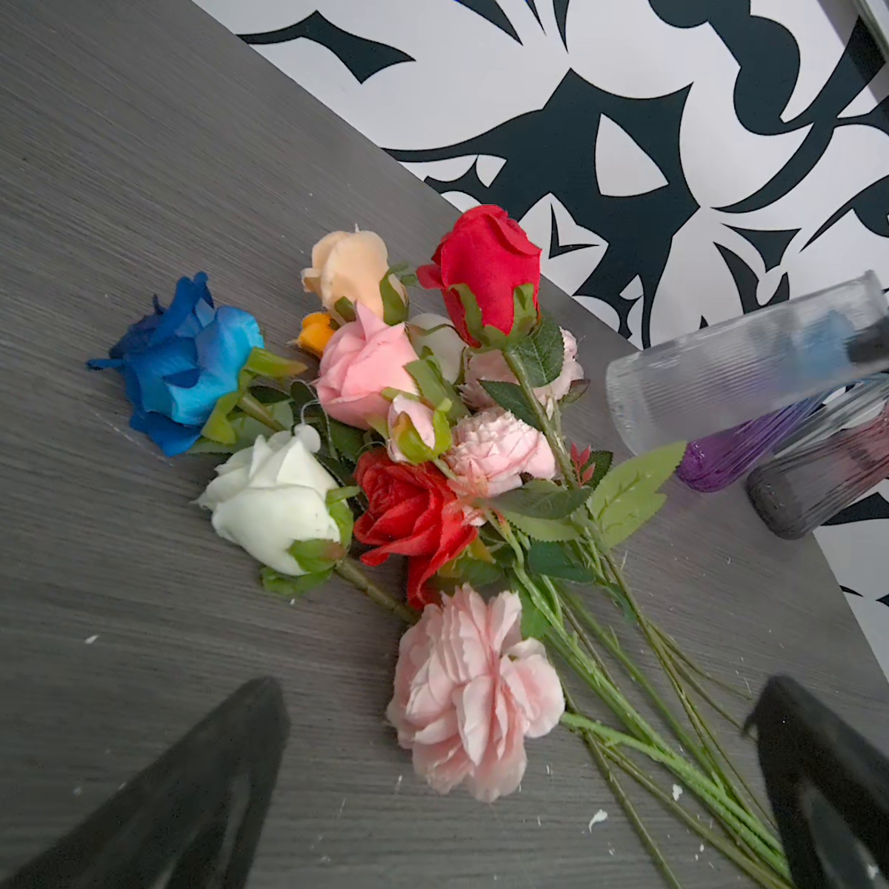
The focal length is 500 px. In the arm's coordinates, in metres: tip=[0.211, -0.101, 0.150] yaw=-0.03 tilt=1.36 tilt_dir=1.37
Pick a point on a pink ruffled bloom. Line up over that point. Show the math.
Pink ruffled bloom: pixel (478, 696)
Spot straight below the gripper: (241, 849)
Offset right in the picture: about 0.059 m
Offset up in the picture: about 0.044 m
Picture right, in the arm's axes = (cos(yaw), sin(yaw)) = (cos(-0.03), sin(-0.03)) = (1.000, -0.030)
Picture up, in the arm's axes = (-sin(yaw), cos(yaw)) = (0.030, 1.000)
Move = offset right * picture right + offset up * picture up = 0.059 * (1.000, -0.030) + 0.044 * (0.030, 1.000) = (0.060, 0.042) m
New position = tip + move = (0.211, -0.101) + (0.060, 0.042) = (0.271, -0.059) m
Length of the move = sqrt(0.060^2 + 0.042^2) = 0.073 m
Lined up to begin with (within 0.02 m)? 0.073 >= 0.02, so no
